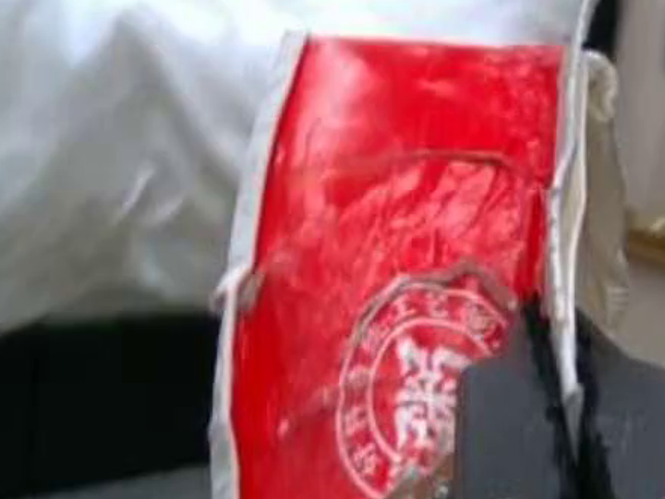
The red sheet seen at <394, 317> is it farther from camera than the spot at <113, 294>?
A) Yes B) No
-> B
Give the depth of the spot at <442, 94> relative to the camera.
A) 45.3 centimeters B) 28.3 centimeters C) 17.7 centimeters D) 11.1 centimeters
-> C
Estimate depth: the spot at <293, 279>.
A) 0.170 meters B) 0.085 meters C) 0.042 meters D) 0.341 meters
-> A
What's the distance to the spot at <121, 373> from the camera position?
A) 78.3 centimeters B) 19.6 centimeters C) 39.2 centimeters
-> A
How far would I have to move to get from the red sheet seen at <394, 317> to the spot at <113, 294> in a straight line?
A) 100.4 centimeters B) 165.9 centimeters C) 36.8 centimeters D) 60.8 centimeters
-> D
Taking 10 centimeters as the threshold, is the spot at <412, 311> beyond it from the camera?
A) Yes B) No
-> A
